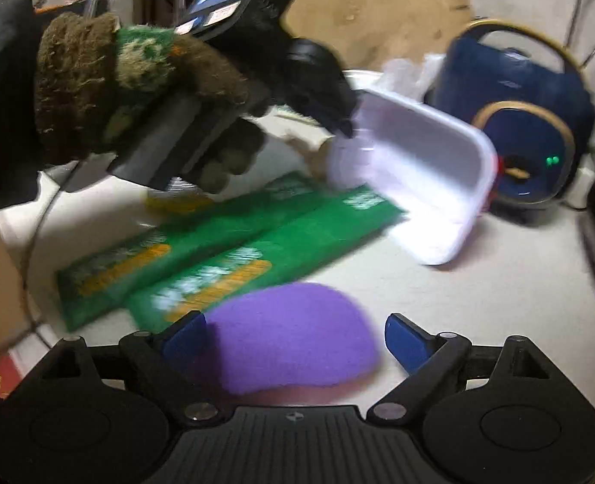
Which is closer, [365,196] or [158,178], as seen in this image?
[158,178]

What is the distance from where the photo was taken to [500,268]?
0.845ft

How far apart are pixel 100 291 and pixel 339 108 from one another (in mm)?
230

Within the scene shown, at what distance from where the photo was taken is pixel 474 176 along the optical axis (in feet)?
0.757

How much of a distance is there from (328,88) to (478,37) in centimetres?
25.1

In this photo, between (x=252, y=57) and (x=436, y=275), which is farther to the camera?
(x=436, y=275)

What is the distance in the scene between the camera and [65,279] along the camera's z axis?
0.640ft

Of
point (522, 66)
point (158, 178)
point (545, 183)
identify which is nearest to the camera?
point (158, 178)

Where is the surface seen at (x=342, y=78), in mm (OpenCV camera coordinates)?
(34, -121, 215)

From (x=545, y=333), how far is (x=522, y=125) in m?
0.198

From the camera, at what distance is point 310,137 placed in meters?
0.455

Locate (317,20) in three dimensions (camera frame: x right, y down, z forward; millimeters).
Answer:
(38, -407, 491)

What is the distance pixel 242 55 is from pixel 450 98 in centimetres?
25.0

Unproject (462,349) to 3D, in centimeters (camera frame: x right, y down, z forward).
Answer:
(4.8, 3.1, 8.1)

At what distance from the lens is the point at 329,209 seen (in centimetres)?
27.7

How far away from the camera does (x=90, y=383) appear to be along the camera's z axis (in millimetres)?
57

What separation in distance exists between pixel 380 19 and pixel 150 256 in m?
0.497

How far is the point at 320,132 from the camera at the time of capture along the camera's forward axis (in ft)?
1.552

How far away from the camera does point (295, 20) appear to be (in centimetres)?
51.7

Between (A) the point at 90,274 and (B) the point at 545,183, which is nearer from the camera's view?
(A) the point at 90,274

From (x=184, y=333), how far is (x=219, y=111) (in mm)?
129

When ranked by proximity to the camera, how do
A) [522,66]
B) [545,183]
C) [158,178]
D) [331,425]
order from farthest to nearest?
[545,183] > [522,66] > [158,178] > [331,425]

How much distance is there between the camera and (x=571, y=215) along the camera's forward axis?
0.357 meters
